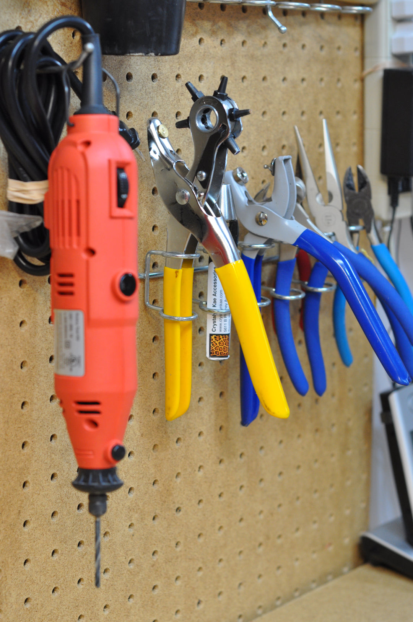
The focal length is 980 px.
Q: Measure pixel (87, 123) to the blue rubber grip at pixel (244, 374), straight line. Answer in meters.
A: They're about 0.242 meters apart.
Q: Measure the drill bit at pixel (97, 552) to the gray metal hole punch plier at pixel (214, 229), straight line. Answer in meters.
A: They're about 0.211 meters apart.
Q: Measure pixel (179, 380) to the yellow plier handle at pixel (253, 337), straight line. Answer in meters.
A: They're about 0.092 meters apart.
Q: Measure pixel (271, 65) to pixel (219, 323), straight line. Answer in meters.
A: They're about 0.223 meters apart.
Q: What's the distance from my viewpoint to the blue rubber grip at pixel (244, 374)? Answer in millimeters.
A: 716 millimeters.
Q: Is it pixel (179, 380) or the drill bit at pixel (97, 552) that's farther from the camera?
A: pixel (179, 380)
